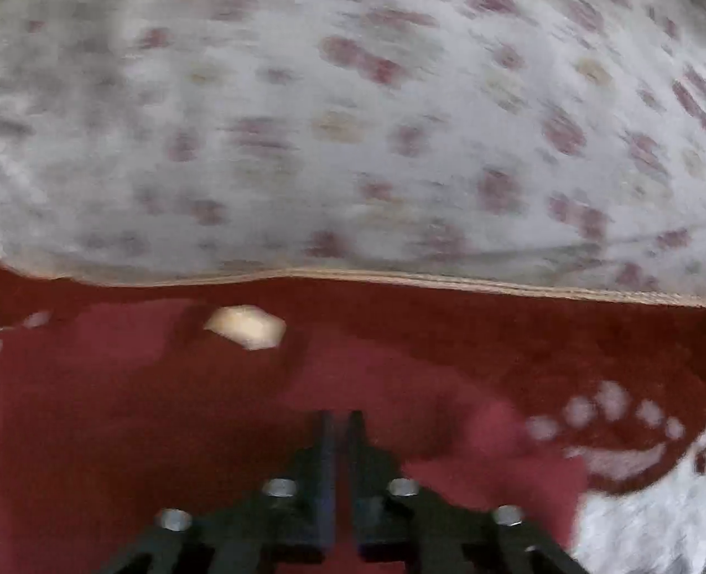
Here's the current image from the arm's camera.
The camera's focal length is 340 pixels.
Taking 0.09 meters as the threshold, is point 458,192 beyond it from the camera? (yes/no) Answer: yes
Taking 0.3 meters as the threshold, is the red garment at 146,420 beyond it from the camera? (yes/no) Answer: no
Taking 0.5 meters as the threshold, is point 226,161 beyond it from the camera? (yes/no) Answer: no
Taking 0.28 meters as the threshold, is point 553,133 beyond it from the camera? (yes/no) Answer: no
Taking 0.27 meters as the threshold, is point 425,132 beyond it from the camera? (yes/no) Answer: no
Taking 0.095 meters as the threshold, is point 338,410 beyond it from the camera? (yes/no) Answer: yes
